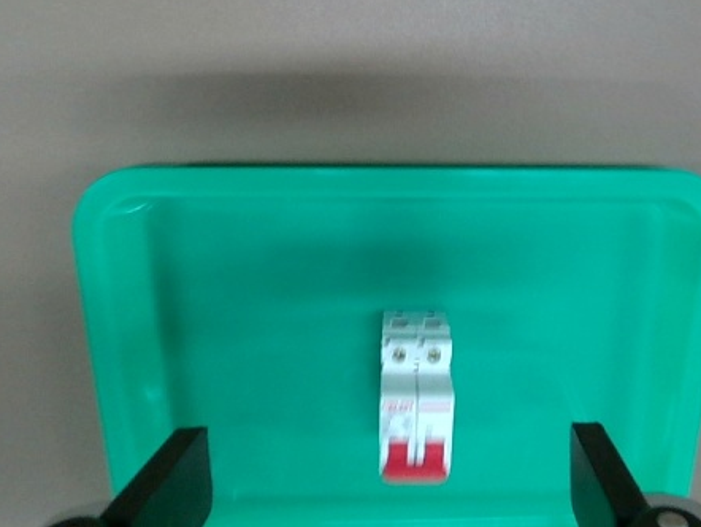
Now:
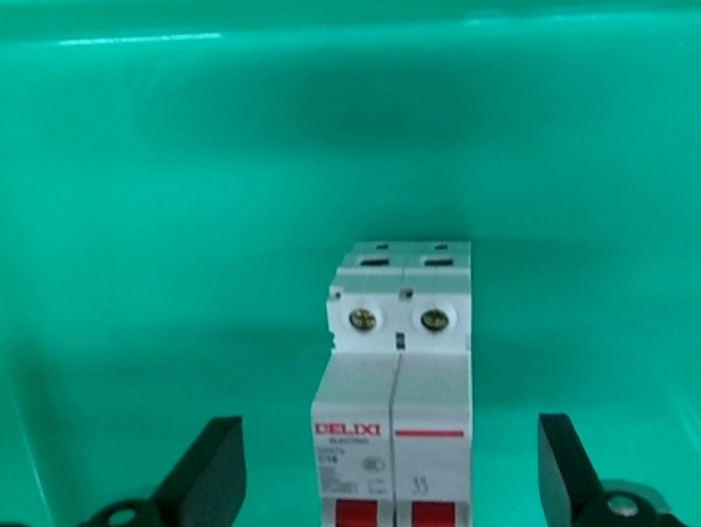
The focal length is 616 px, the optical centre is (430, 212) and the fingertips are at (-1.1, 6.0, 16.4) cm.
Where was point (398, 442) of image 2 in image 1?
[420, 413]
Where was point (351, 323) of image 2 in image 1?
[394, 357]
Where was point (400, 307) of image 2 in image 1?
[417, 350]
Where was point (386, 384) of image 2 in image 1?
[413, 385]
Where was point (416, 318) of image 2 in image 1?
[425, 355]
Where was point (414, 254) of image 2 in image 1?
[418, 318]
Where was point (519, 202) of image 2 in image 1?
[471, 291]
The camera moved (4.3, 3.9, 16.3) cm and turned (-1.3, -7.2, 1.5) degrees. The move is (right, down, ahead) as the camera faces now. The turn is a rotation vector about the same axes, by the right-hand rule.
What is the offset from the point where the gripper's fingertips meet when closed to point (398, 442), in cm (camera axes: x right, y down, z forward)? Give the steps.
Match in image 1: (420, 413)
Lens distortion: small
Corrected for the turn = (420, 413) rotated by (1.3, 7.2, -1.5) degrees = (503, 398)
Disparity in x = 503 - 398 = 105 px
Pixels from centre = 503 - 430 = 73 px
Depth = (focal length · move right - pixels from centre · move ahead) / disparity = (616 · 4.3 - 73 · 16.3) / 105 = (2648.8 - 1189.9) / 105 = 1458.9 / 105 = 13.9 cm
Right of the camera = (x - centre x) · depth / focal length = (398 - 430) · 13.9 / 616 = -0.7 cm
Down from the camera = (y - centre y) · depth / focal length = (442 - 212) · 13.9 / 616 = 5.2 cm
Offset = (right, down, depth) - fingertips = (-0.7, 5.2, 13.9) - (-1.1, 6.0, 16.4) = (0.4, -0.8, -2.5) cm
Between the fingers? maybe
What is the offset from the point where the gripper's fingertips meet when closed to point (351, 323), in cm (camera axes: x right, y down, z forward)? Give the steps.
Match in image 1: (394, 357)
Lens distortion: small
Corrected for the turn = (394, 357) rotated by (1.3, 7.2, -1.5) degrees = (475, 342)
Disparity in x = 475 - 351 = 124 px
Pixels from centre = 475 - 430 = 45 px
Depth = (focal length · move right - pixels from centre · move ahead) / disparity = (616 · 4.3 - 45 · 16.3) / 124 = (2648.8 - 733.5) / 124 = 1915.3 / 124 = 15.4 cm
Right of the camera = (x - centre x) · depth / focal length = (351 - 430) · 15.4 / 616 = -2.0 cm
Down from the camera = (y - centre y) · depth / focal length = (323 - 212) · 15.4 / 616 = 2.8 cm
Offset = (right, down, depth) - fingertips = (-2.0, 2.8, 15.4) - (-1.1, 6.0, 16.4) = (-0.9, -3.2, -1.0) cm
Between the fingers? no
